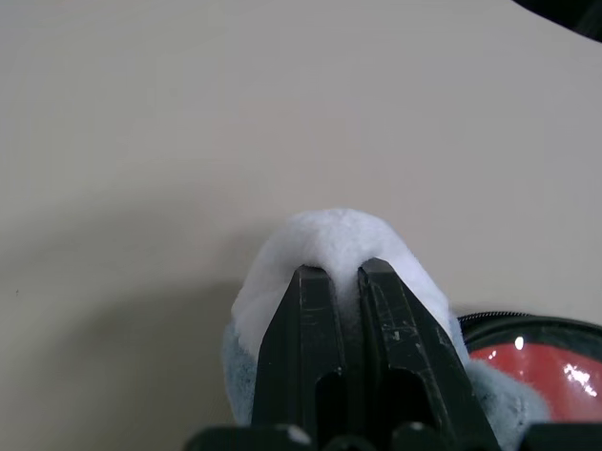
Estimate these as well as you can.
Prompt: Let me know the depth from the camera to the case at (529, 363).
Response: Approximately 0.156 m.

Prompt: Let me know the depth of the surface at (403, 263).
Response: Approximately 0.101 m.

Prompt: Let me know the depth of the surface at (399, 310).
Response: Approximately 0.071 m.

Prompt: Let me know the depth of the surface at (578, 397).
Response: Approximately 0.153 m.

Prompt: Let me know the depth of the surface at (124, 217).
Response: Approximately 0.156 m.

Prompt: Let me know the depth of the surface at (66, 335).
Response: Approximately 0.126 m.

